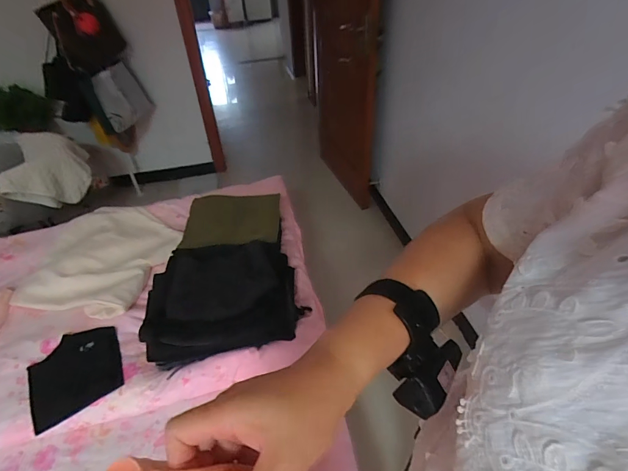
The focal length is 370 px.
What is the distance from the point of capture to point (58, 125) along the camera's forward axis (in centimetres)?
201.9

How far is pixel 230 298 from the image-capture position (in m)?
0.814

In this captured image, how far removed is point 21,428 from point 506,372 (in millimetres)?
1013

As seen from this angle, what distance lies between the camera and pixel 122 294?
3.249ft

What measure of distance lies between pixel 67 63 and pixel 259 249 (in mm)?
1534

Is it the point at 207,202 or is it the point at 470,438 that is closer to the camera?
the point at 470,438

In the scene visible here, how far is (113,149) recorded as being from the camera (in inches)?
85.41

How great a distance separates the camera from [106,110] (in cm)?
188.0

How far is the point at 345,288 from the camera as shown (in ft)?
7.620

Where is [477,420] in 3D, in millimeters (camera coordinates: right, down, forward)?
(87, 98, 197)

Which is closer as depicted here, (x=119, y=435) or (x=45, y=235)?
(x=119, y=435)

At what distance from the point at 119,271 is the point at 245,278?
0.481 meters

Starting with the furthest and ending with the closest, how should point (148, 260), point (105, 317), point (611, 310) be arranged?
point (148, 260) → point (105, 317) → point (611, 310)

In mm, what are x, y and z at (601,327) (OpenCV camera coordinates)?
(128, 42, 168)

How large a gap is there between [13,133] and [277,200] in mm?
1751

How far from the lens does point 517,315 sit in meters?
0.208

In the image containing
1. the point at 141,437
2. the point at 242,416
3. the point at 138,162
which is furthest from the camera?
the point at 138,162

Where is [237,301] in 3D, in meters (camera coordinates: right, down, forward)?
(-0.170, 0.147, 0.799)

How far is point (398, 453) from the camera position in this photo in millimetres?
1238

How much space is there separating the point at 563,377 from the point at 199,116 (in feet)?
7.569

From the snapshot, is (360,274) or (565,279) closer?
(565,279)

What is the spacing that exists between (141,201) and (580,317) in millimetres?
2634

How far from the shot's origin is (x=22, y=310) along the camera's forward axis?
98.2 cm
